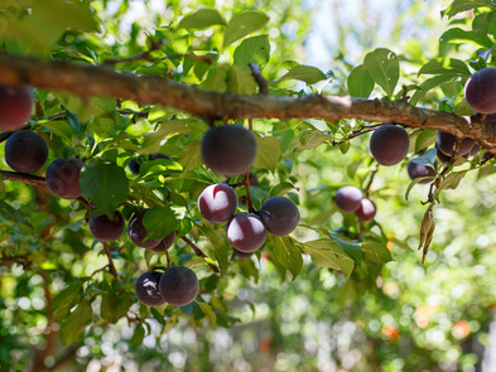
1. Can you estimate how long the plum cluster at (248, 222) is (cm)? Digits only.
9.7
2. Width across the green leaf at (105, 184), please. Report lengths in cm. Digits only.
4.1
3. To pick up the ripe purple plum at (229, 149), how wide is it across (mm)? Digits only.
41
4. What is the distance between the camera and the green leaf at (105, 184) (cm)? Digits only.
53.5
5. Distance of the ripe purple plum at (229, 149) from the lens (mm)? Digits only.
432
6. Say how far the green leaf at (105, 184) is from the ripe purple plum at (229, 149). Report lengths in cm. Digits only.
15.7
